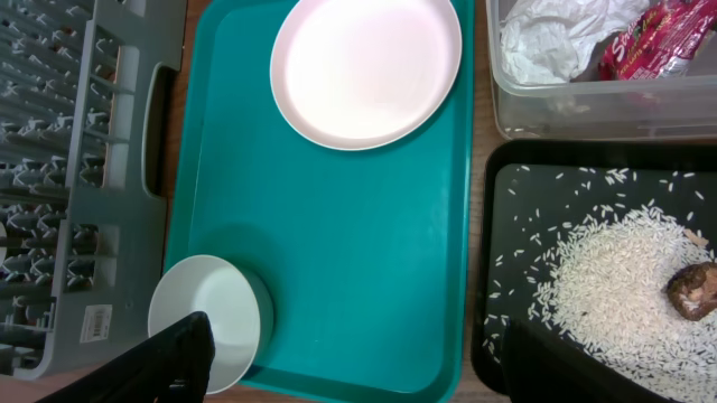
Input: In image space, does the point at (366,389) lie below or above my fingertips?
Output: Below.
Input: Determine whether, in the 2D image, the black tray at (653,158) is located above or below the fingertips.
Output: Above.
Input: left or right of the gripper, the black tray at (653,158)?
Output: Right.
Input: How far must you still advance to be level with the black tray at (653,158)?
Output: 19.1 centimeters.
